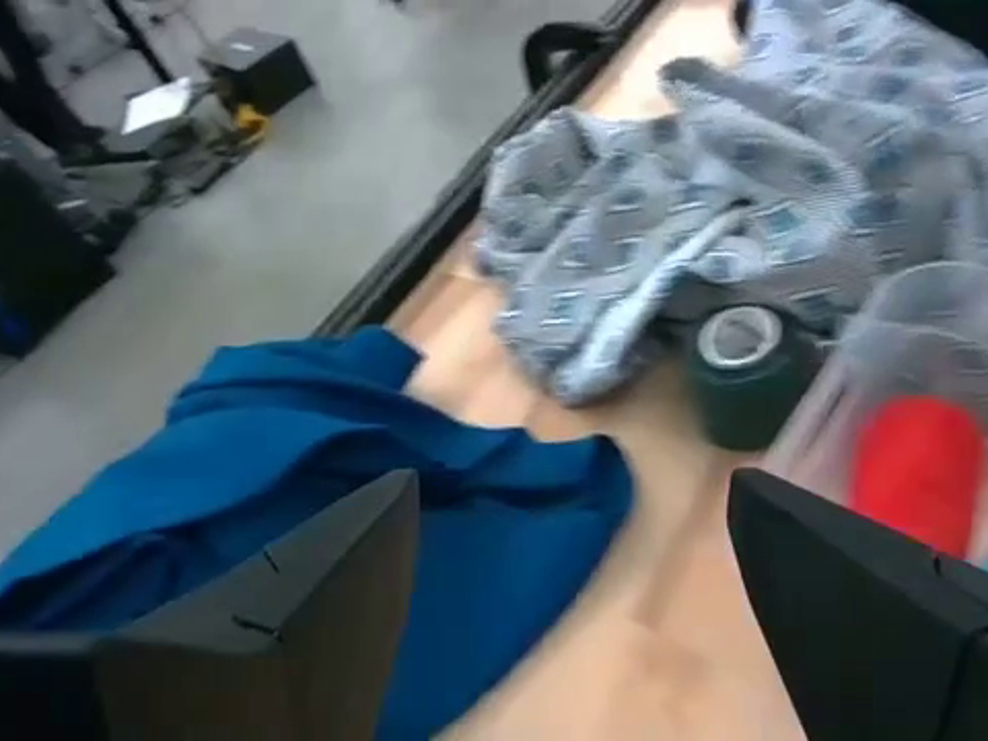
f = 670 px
Input: How far ahead of the fingertips, along the gripper's axis, is the dark tape roll seen at (754,359) in centimetres?
Output: approx. 16.0 cm
Input: Which way must you shift to be aligned with the red roll seen at (919,466): left or right?
Output: right
Input: Is the tool tip left of the dark tape roll seen at (754,359)? Answer yes or no.
Output: yes
Input: fingertips to the red roll seen at (919,466), forward component along the approach axis only in centimetres?
Output: approx. 10.9 cm
